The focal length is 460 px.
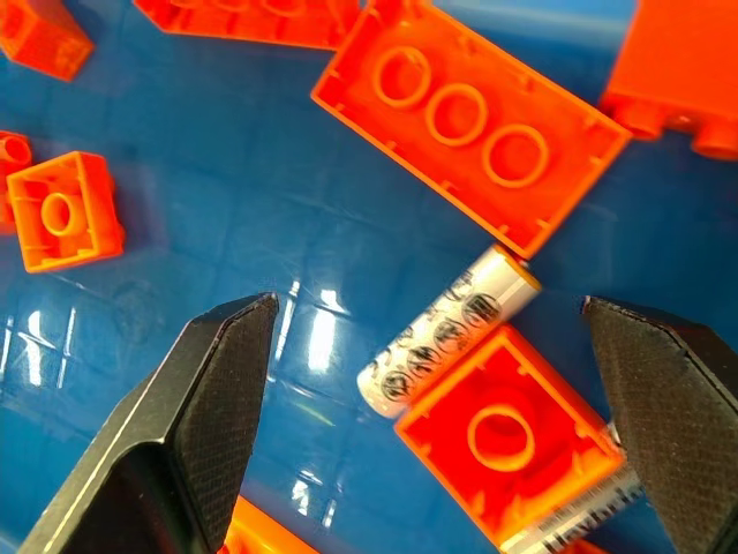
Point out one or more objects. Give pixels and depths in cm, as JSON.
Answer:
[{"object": "small orange brick", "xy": [505, 434], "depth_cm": 10.2}]

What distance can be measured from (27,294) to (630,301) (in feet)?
0.626

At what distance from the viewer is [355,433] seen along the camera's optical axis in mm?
125

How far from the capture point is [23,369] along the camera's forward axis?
16.6 cm

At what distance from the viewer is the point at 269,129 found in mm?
127

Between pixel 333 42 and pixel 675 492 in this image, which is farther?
pixel 333 42

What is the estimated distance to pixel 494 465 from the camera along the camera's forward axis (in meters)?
0.099

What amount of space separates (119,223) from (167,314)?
3.4 cm

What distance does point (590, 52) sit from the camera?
0.317ft

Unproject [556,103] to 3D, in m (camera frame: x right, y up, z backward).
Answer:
(0.039, 0.035, -0.092)

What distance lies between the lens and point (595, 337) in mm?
97

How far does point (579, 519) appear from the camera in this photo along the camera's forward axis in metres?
0.095

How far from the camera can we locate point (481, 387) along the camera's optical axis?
0.104 metres

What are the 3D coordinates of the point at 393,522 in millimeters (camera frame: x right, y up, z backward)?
(8, -67, -123)

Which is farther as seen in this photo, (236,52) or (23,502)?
(23,502)

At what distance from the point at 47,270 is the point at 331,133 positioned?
0.343ft

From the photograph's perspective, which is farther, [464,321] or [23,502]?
[23,502]

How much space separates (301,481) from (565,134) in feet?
0.371
